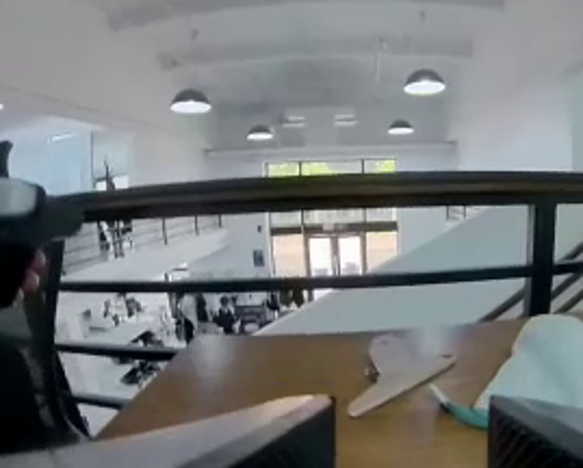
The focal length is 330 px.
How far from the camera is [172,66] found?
17.837 ft

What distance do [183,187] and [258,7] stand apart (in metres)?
4.282

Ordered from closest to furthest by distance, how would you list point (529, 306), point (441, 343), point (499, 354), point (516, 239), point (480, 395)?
1. point (480, 395)
2. point (499, 354)
3. point (441, 343)
4. point (529, 306)
5. point (516, 239)

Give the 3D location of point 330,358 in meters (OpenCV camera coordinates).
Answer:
(0.053, 0.193, 0.491)

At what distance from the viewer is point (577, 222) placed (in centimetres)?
177.7

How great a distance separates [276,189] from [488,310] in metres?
2.045

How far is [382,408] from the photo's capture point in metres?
0.348

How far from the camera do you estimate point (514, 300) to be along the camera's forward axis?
6.290 feet

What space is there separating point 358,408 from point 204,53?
5874 mm

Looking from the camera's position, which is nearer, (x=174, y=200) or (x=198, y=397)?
(x=198, y=397)

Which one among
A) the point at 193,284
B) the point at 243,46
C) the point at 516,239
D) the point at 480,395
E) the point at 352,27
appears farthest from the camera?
the point at 243,46

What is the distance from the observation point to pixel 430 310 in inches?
84.25

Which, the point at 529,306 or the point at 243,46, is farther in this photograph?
the point at 243,46

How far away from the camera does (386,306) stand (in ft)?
7.297

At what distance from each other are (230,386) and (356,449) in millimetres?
214

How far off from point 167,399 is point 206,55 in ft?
18.778

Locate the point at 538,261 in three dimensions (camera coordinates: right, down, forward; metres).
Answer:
(0.560, 0.066, 0.601)

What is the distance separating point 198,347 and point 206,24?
5.118 m

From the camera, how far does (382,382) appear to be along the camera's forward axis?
1.236 ft

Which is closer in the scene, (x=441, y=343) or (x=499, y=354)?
(x=499, y=354)

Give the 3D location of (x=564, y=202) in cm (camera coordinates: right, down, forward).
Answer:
(61.2, -7.6, 56.4)

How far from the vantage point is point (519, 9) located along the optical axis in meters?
2.826

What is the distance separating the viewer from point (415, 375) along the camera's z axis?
386 millimetres
